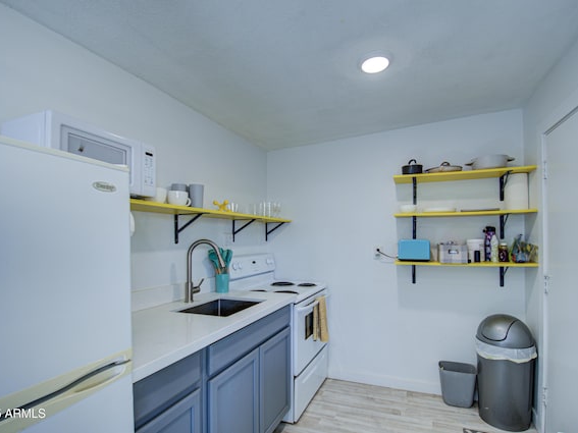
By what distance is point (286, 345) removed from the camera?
2138mm

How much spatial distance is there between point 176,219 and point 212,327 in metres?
0.90

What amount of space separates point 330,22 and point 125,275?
1.36 meters

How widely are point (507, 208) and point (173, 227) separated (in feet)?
8.07

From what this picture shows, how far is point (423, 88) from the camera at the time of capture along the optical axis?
197 centimetres

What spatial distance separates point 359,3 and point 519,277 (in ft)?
7.53

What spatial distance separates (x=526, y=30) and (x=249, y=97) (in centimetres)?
160

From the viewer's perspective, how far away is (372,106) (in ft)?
7.36

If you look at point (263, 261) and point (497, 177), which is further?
point (263, 261)

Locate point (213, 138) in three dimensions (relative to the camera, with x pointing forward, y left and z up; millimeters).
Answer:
(2528, 629, 660)

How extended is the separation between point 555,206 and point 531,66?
85 centimetres

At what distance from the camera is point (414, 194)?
2.59 metres

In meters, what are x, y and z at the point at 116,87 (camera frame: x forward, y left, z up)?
(1.74, 0.98, 0.74)

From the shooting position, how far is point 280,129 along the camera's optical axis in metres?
2.72

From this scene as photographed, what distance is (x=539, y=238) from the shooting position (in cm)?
195

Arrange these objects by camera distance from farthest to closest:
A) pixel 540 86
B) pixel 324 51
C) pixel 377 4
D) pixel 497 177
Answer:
pixel 497 177 → pixel 540 86 → pixel 324 51 → pixel 377 4

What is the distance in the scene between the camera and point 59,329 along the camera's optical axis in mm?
759

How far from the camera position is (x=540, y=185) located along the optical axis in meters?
1.91

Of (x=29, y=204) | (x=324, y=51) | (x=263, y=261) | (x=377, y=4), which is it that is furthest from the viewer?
(x=263, y=261)

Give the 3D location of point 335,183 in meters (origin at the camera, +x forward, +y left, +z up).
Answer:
(2.97, -0.48, 0.33)

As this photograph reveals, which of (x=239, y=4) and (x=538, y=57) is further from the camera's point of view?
(x=538, y=57)

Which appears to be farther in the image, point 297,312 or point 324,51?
point 297,312

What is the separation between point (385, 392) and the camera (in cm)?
258
